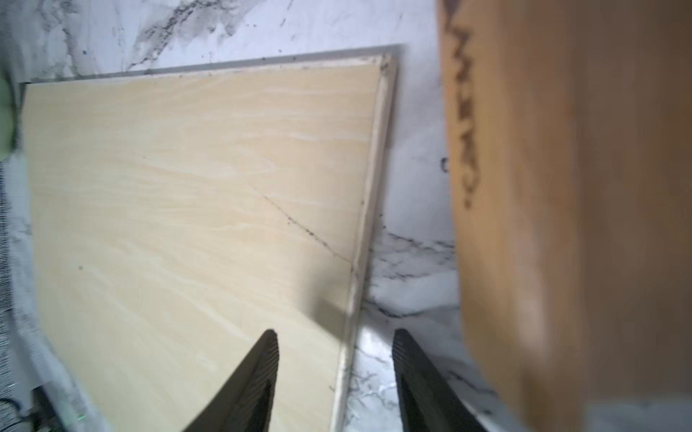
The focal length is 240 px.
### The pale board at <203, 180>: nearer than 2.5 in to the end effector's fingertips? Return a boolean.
false

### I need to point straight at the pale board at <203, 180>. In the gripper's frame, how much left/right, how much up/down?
left by 3.0 in and up by 1.6 in

